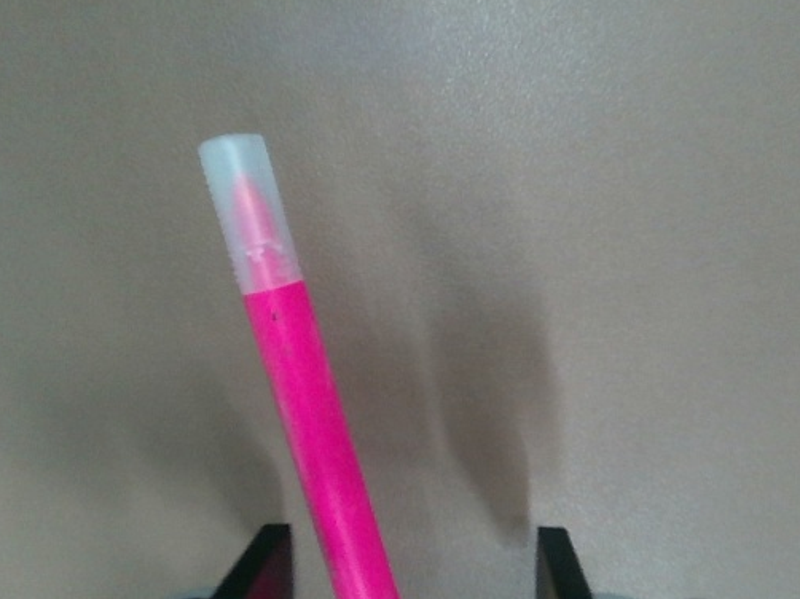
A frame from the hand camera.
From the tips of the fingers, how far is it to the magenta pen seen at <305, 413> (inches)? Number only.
2.0
